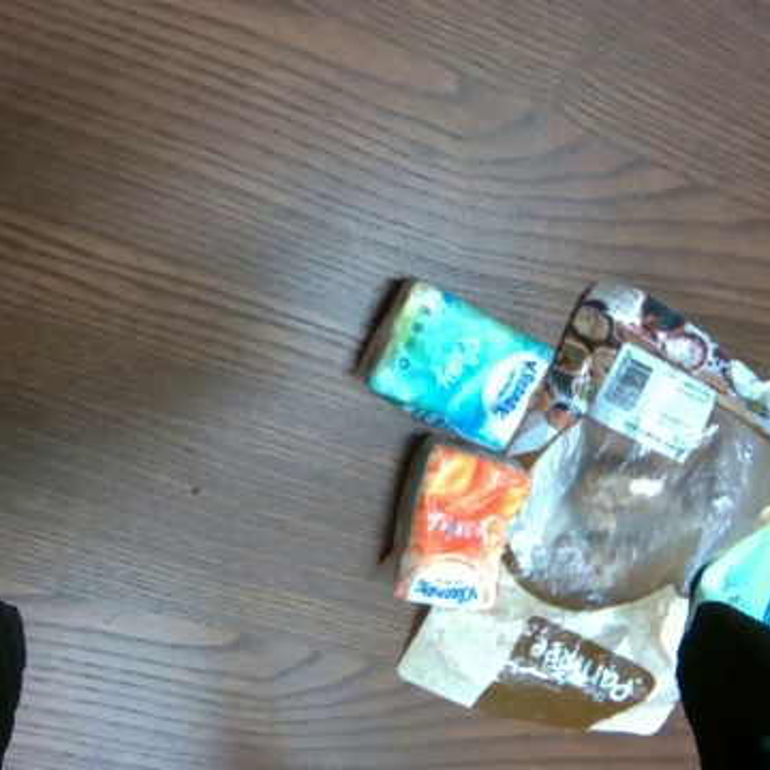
**Question:** Left or right: which way must the jaws travel to line up with the white barcode label located at (653,405)?
**Answer:** Right

**Question:** How far is it, along the gripper's heading, from the fingertips to the white barcode label located at (653,405)? I need it in inches.
**Answer:** About 8.6 inches

